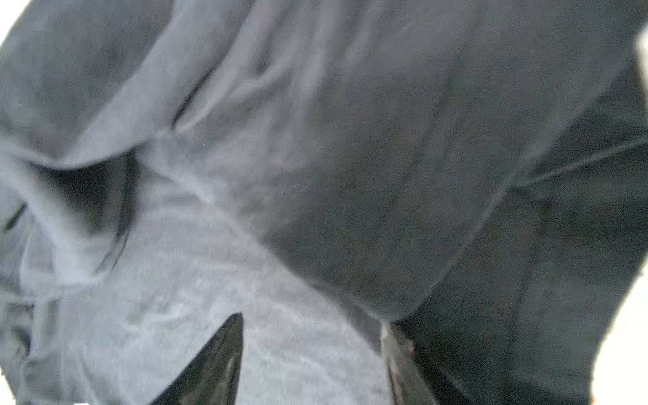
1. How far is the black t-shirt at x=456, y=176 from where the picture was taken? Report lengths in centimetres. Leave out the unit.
9.0
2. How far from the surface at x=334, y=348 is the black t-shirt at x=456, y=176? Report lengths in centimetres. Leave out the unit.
10.2
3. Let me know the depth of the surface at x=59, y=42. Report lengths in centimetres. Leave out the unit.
11.7
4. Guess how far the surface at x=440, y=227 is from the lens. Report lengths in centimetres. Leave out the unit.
9.4
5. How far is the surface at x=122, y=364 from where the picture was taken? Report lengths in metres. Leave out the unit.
0.202
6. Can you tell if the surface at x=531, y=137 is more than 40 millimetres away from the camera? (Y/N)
Y
